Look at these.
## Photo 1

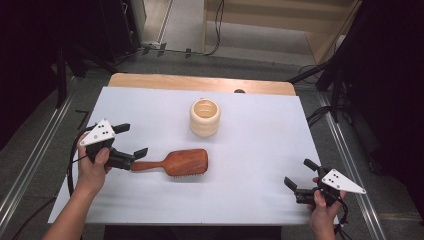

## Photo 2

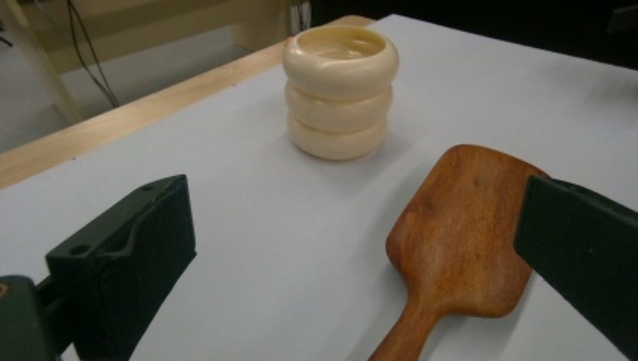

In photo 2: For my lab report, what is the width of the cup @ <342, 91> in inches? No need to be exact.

~4 inches

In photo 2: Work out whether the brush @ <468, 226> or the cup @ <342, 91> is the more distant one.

the cup

